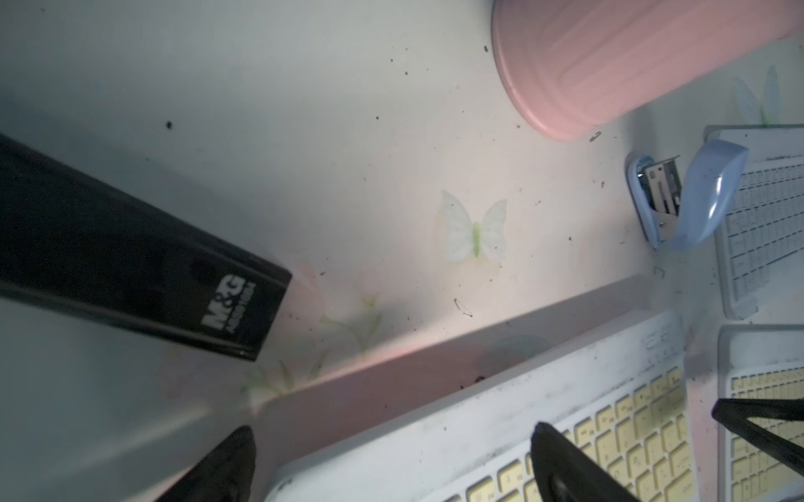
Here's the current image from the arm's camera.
- Find the left/right offset of the white keyboard at <604, 388> relative to the tips of the gripper. Measure in cm. Number only. Count right as positive.
= 11.2
- Along the approach axis only, how far from the fingertips to the white keyboard at <604, 388>, in cm? Number only.
= 4.3
- Estimate depth: the blue stapler. Measure in cm. Number only.
= 17.3
- Report the blue stapler's offset above or below the gripper's aim line in the gripper frame. Measure in cm. Number only. Count up as positive.
= 3.7
